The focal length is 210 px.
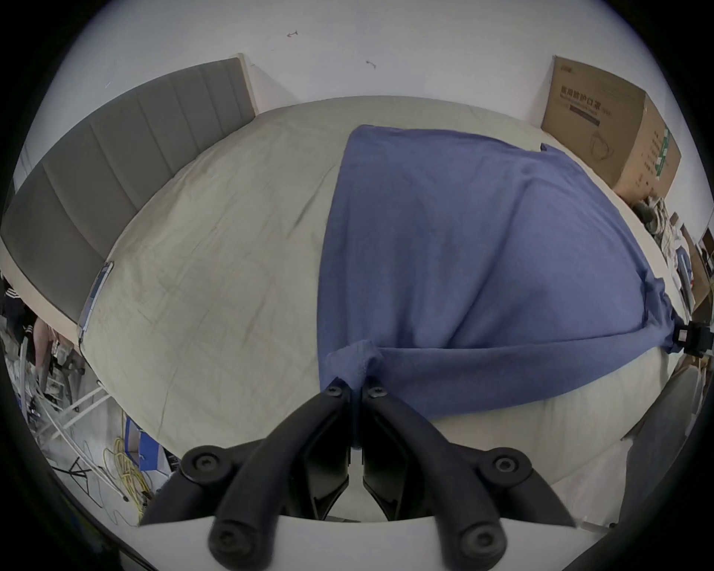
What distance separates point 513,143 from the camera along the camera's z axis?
1.113 ft

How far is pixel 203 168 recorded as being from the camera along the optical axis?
14.60 inches

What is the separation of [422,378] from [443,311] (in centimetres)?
5.0

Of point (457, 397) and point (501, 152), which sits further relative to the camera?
point (501, 152)

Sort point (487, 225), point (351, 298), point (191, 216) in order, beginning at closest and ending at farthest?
1. point (351, 298)
2. point (487, 225)
3. point (191, 216)

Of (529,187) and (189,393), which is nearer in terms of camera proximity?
(189,393)

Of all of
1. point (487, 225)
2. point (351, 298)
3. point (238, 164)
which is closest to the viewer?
point (351, 298)

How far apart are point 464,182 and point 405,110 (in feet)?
1.48

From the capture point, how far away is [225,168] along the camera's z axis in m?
0.33

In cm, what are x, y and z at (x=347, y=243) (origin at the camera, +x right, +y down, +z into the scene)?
(-0.9, -3.7, 18.2)

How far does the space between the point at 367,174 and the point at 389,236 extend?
11.4 cm

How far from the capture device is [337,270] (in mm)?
167

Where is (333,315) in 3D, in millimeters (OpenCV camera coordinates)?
(-17, 20, 147)

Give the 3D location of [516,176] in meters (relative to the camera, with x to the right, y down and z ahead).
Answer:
(0.236, -0.163, 0.227)

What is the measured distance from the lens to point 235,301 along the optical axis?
0.520 ft

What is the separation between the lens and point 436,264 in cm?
16.4

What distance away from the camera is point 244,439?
10.2cm

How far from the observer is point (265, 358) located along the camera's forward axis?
0.436 feet

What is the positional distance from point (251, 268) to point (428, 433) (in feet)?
0.60

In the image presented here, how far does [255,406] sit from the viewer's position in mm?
115

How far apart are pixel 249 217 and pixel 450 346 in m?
0.24

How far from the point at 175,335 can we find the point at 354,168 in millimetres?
281

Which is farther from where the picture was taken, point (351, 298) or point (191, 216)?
point (191, 216)
